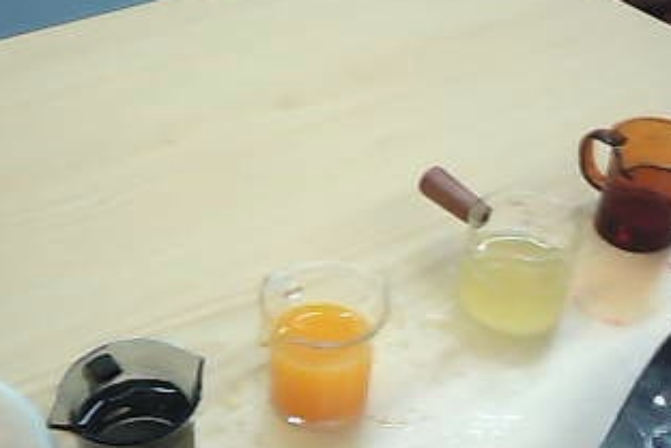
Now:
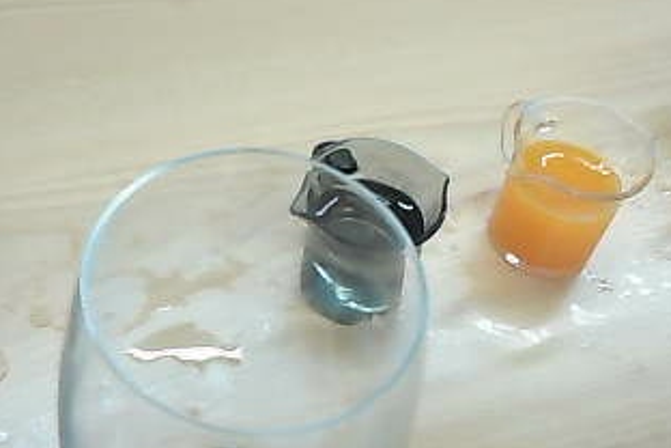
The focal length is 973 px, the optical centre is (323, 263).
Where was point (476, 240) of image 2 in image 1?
[261, 411]
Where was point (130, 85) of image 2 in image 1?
out of view
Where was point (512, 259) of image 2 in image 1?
[296, 420]
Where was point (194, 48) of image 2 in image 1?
out of view
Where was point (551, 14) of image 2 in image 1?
[302, 194]
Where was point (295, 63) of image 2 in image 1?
[67, 289]
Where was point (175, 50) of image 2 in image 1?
out of view
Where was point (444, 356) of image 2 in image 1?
out of view
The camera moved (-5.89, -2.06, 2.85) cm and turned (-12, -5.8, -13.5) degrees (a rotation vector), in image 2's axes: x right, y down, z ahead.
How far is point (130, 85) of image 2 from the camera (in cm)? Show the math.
Match in image 1: out of view, so can't triangulate
Depth ≈ 48.5 cm
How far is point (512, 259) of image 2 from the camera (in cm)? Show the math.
Match in image 1: (296, 420)
Lens distortion: small
Corrected for the turn = (296, 420) rotated by (12, 5.8, 13.5) degrees = (382, 218)
Parallax in x = 382 - 512 = -130 px
Pixels from centre = 382 - 323 = 59 px
Depth = (focal length * move right - pixels from centre * move ahead) / parallax = (973 * (-5.89) - 59 * 2.85) / (-130) = (-5730.97 - 168.15) / (-130) = -5899.12 / (-130) = 45.4 cm
